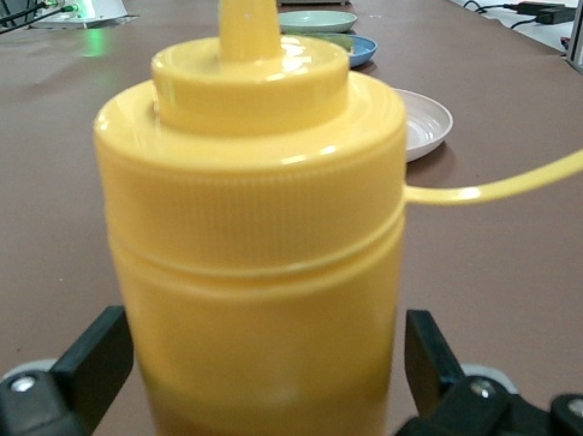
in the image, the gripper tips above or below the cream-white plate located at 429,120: Below.
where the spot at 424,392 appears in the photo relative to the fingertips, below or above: Below.
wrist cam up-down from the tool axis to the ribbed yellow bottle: Up: 6.7 cm.
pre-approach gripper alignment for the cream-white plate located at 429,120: Right: 14.5 cm; up: 5.2 cm.
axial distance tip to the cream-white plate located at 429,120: 32.8 cm.
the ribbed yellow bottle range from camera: 8.1 cm.
